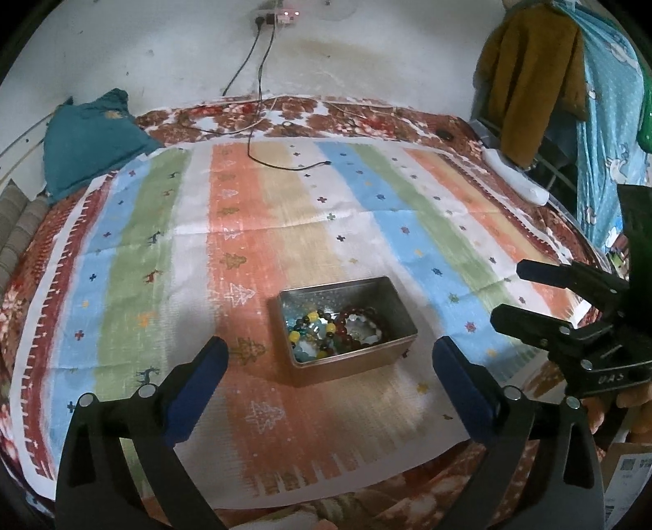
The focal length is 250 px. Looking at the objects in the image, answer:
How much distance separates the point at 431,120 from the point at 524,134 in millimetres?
485

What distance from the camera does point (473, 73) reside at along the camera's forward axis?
94.8cm

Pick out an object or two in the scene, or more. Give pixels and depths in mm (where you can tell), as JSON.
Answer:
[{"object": "metal tin", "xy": [369, 360], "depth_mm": 264}, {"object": "beaded bracelets", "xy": [326, 331]}, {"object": "striped cloth", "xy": [283, 212], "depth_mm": 479}]

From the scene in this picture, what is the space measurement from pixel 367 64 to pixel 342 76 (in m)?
0.135

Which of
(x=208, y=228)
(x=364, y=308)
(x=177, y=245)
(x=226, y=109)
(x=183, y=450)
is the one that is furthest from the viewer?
(x=226, y=109)

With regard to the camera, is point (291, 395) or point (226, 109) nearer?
point (291, 395)

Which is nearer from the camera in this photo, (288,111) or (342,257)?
(342,257)

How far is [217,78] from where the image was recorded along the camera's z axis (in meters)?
0.763

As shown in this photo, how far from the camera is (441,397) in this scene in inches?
10.35

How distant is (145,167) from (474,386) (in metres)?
0.769

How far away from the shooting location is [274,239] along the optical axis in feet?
1.392

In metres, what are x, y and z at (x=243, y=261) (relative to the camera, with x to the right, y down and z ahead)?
(-0.127, -0.005, 0.376)

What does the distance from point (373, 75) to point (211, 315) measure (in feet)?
3.925

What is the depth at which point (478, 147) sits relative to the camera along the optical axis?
1018 millimetres

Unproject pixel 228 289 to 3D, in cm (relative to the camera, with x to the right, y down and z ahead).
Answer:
(-13.5, 3.4, 33.4)

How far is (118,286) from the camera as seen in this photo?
0.301m

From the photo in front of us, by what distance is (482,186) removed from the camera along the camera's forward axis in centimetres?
80.7

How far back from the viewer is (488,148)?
1.030 metres
